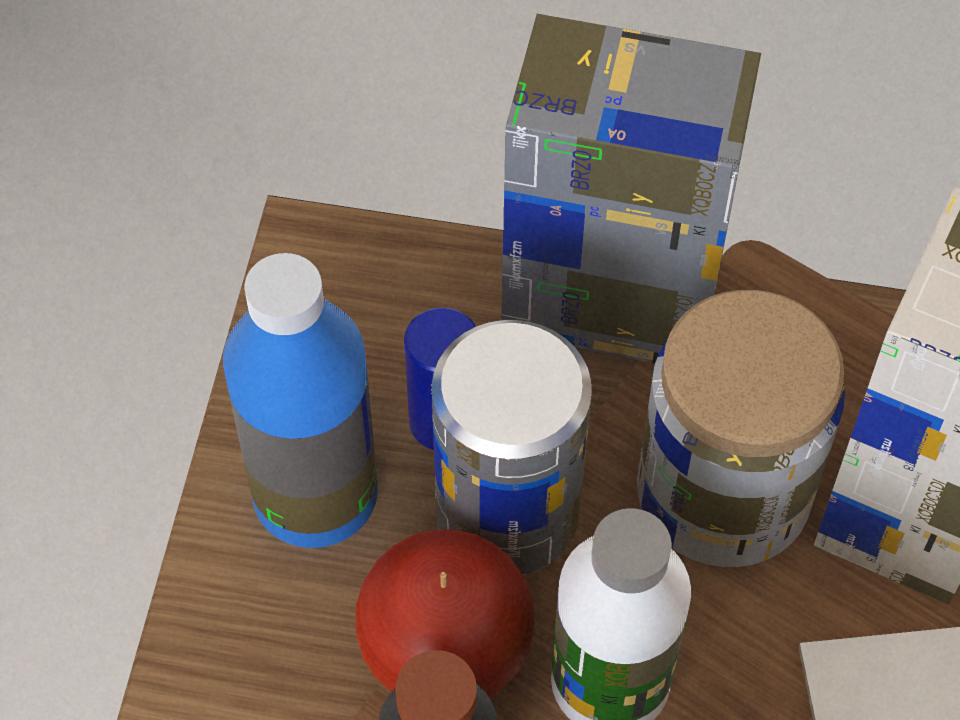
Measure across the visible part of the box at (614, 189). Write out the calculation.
Actual span: about 9.8 cm
Endpoints: (505, 168), (730, 212)
Span in pixels = sqrt((730 - 505)^2 + (212 - 168)^2) = 229 px
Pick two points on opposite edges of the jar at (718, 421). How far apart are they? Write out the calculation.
Actual span: about 7.9 cm
Endpoints: (649, 398), (827, 457)
Span in pixels = sqrt((827 - 649)^2 + (457 - 398)^2) = 188 px
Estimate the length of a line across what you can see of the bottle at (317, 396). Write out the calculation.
Actual span: about 5.7 cm
Endpoints: (233, 413), (368, 386)
Span in pixels = sqrt((368 - 233)^2 + (413 - 386)^2) = 138 px
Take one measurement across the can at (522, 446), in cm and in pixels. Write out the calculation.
Actual span: about 6.5 cm
Endpoints: (433, 438), (585, 453)
Span in pixels = sqrt((585 - 433)^2 + (453 - 438)^2) = 153 px
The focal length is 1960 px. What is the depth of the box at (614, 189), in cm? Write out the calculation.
Depth = focal length * actual span / span in pixels = 1960 * 9.8 / 229 = 83.9 cm
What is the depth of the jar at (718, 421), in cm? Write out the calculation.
Depth = focal length * actual span / span in pixels = 1960 * 7.9 / 188 = 82.4 cm
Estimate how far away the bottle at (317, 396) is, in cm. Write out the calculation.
Depth = focal length * actual span / span in pixels = 1960 * 5.7 / 138 = 81.0 cm
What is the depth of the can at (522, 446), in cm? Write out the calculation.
Depth = focal length * actual span / span in pixels = 1960 * 6.5 / 153 = 83.3 cm
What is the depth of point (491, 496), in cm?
82.3
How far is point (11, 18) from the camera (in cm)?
221.1
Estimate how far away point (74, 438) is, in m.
1.937
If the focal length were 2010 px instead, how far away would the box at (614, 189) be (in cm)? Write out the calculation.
Depth = focal length * actual span / span in pixels = 2010 * 9.8 / 229 = 86.0 cm
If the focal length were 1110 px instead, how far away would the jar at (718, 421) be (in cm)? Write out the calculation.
Depth = focal length * actual span / span in pixels = 1110 * 7.9 / 188 = 46.6 cm
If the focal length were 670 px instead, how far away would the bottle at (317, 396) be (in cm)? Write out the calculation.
Depth = focal length * actual span / span in pixels = 670 * 5.7 / 138 = 27.7 cm
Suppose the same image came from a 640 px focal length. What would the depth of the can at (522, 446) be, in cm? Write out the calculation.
Depth = focal length * actual span / span in pixels = 640 * 6.5 / 153 = 27.2 cm
